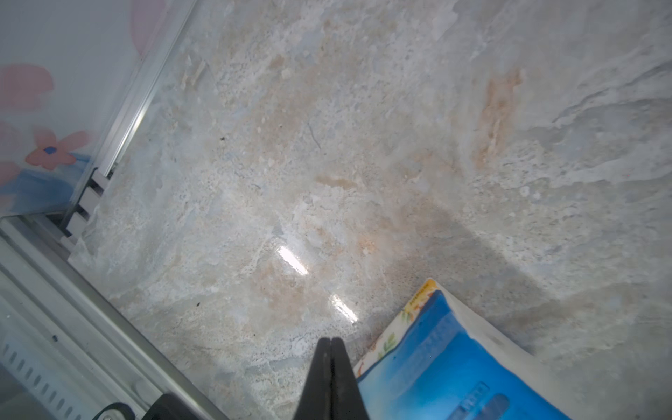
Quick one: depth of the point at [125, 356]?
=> 8.5 inches
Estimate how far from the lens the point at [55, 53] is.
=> 7.1 inches
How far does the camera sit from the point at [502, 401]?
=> 3.8 inches
